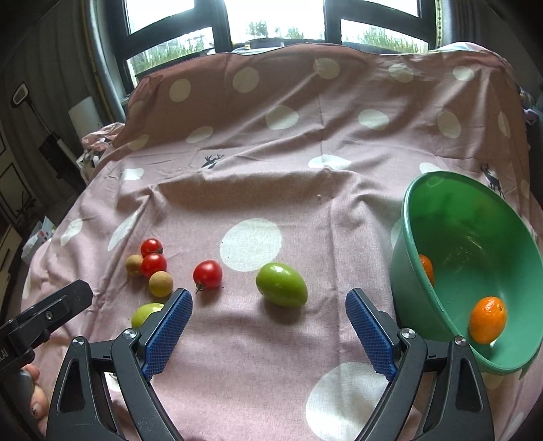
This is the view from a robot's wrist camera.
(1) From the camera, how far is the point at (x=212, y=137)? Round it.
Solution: about 0.41 m
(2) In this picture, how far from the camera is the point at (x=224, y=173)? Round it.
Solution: about 0.27 m
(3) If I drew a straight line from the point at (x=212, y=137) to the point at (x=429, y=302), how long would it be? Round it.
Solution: about 0.46 m
